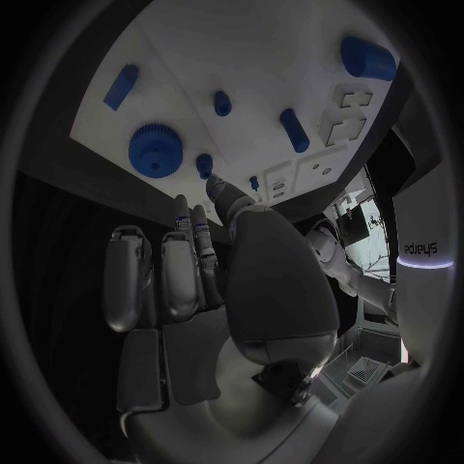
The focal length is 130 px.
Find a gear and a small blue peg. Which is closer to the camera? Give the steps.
Gear: at (154, 148), depth ≈ 10.8 cm
Small blue peg: at (204, 163), depth ≈ 15.7 cm
Depths: 10.8 < 15.7
Closer to the camera: gear
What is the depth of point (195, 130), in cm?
12.4
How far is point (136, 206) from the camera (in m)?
0.225
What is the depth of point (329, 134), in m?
0.129
